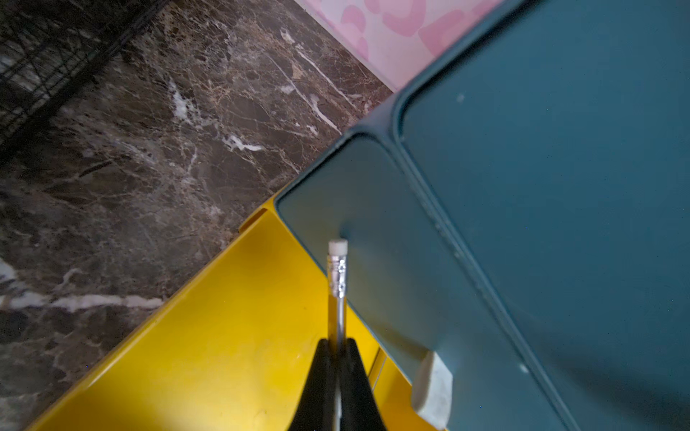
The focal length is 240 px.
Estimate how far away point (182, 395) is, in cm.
14.0
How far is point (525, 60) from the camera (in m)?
0.04
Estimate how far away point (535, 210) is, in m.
0.05
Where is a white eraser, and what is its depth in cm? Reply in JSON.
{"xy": [432, 385], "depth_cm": 9.3}
